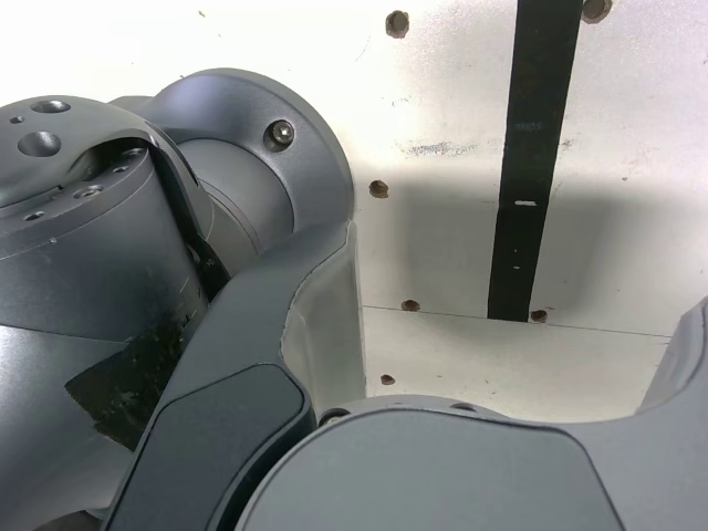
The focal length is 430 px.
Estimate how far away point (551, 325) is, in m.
0.217
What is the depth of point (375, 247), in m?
0.214
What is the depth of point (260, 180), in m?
0.169
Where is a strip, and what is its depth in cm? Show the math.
Position in the image: (531, 167)
Edges: (504, 156), (556, 161)
Span in the image = √((556 - 504)² + (161 - 156)²) = 52 px
True span ≈ 2.0 cm
Depth = focal length · true span / span in the image = 430 · 2.0 / 52 = 16.5 cm
